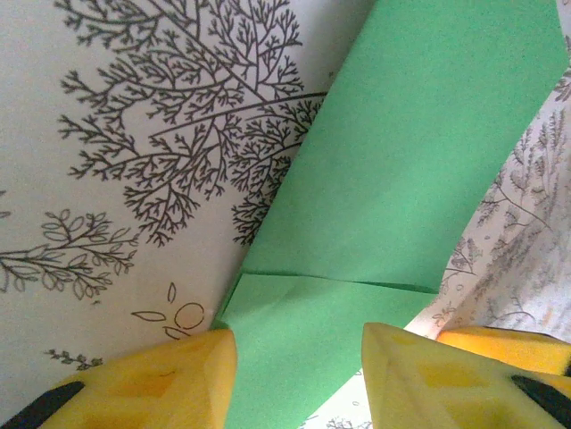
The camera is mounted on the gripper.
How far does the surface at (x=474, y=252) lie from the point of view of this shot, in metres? 0.16 metres
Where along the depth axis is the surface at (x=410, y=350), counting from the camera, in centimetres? 7 centimetres
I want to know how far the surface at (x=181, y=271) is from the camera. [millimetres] 79 millimetres
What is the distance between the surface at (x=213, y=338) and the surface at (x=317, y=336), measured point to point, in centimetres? 4 centimetres
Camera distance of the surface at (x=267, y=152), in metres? 0.08 metres
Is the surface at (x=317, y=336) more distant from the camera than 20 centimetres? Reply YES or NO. NO
